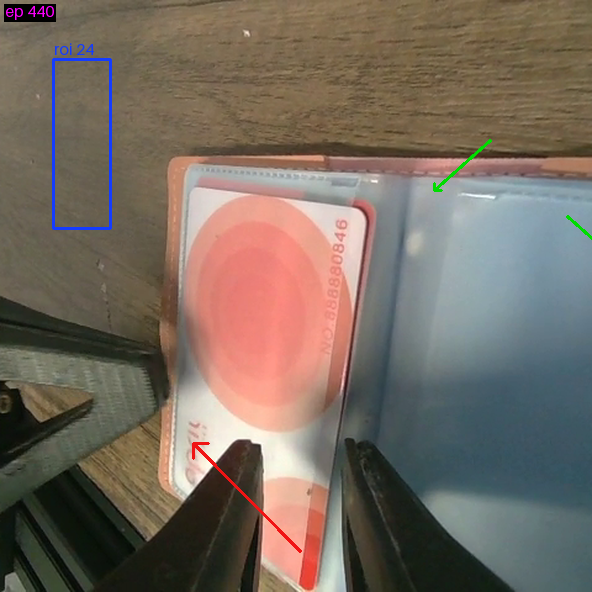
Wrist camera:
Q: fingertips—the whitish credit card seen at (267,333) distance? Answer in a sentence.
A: The separation between the fingertips and the whitish credit card seen at (267,333) measures 2.9 cm.
